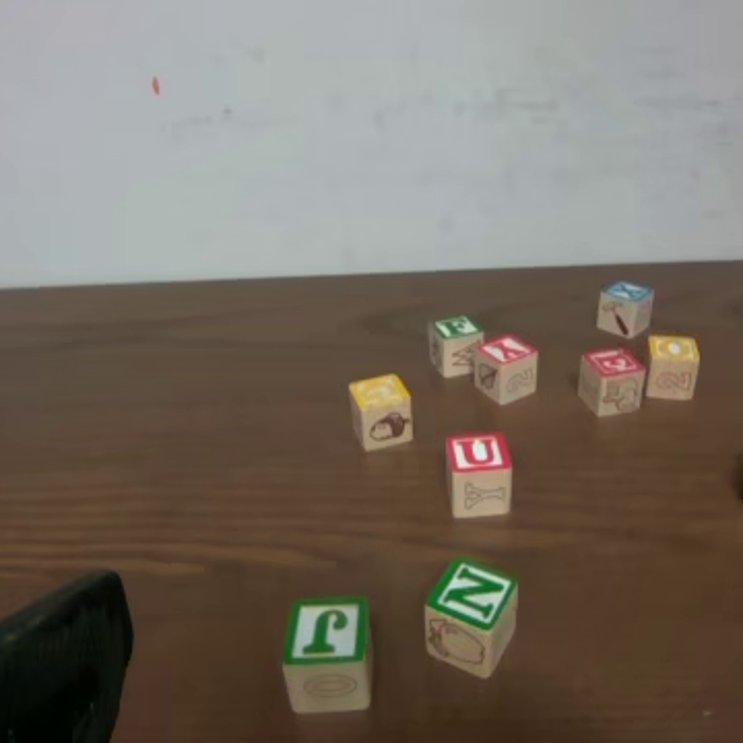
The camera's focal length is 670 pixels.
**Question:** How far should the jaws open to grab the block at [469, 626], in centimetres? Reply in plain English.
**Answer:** The true width of the block at [469, 626] is 3.6 centimetres.

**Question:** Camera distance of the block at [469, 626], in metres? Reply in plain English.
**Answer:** The estimated depth of the block at [469, 626] from the camera is 0.254 metres.

